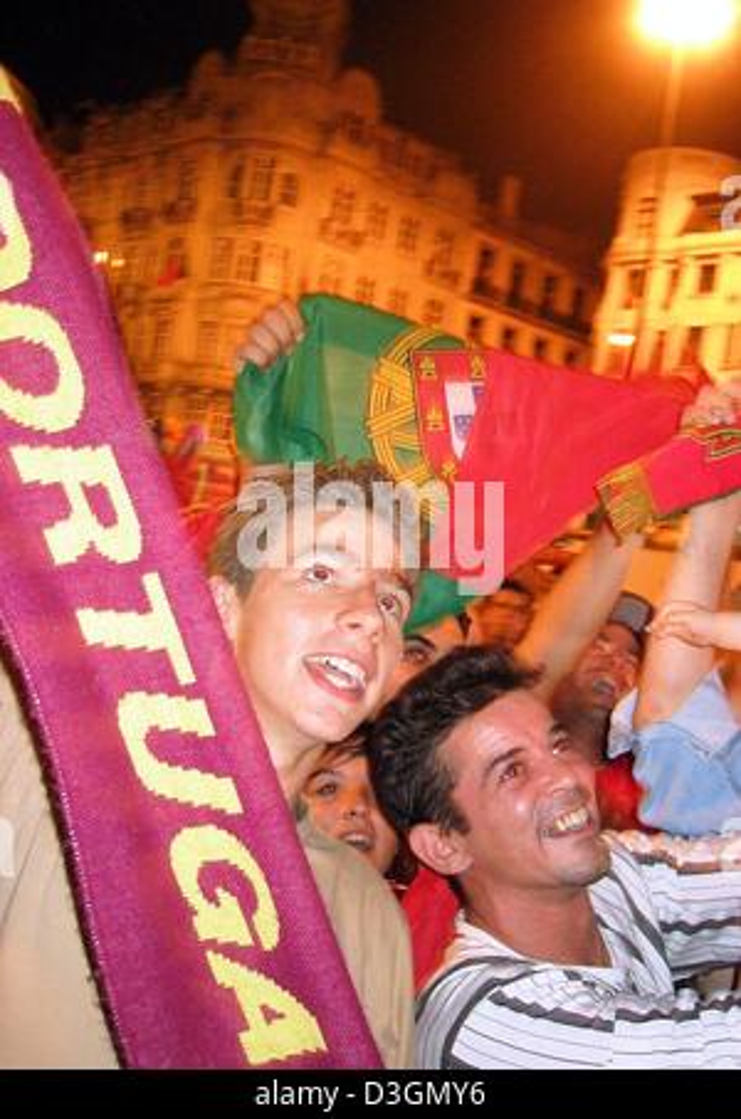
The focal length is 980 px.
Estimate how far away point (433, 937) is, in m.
1.37
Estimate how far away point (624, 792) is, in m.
1.66
